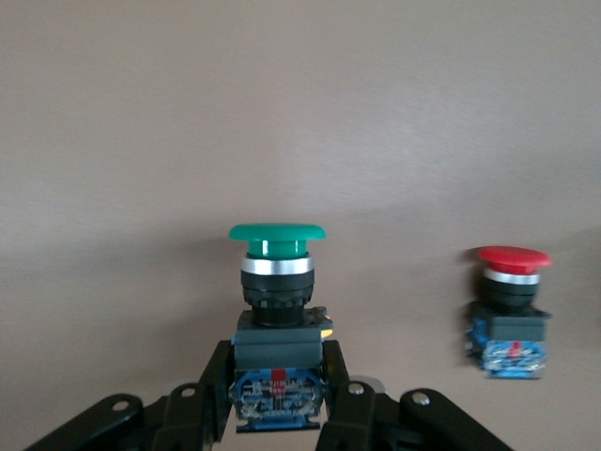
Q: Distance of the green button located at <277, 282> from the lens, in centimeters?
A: Maybe 13.7cm.
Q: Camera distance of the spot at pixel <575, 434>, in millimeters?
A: 249mm from the camera.
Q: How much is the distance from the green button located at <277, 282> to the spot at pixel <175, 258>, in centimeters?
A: Estimated: 12.7cm.
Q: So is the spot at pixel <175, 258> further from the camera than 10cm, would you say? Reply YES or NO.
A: YES
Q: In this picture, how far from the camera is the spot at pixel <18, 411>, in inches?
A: Maybe 9.7in.
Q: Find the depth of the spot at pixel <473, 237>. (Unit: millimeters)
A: Its depth is about 239mm.
